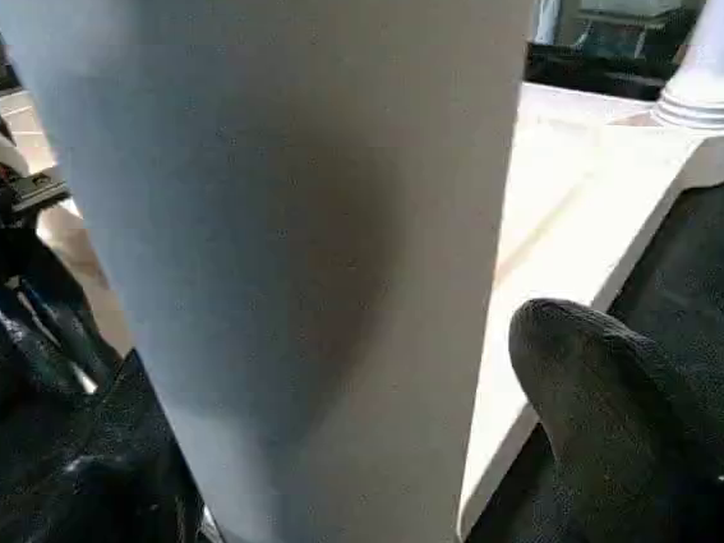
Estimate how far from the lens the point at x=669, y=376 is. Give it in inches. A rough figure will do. 3 inches
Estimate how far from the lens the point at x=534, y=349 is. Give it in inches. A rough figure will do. 4 inches
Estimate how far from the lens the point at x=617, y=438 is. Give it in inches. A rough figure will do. 3 inches
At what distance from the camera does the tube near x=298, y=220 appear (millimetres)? 43 millimetres
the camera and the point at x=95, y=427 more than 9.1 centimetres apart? no
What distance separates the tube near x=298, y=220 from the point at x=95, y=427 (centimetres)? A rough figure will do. 4 centimetres
